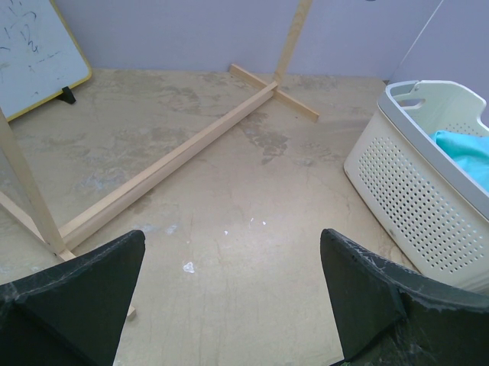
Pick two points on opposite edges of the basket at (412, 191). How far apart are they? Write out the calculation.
Physical size ~ 35.2 cm
Edges: (416, 81), (416, 267)
Apparent size = 267 - 81 = 186 px
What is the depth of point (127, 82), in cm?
66.7
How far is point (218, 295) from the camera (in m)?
0.42
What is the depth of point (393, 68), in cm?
99.5
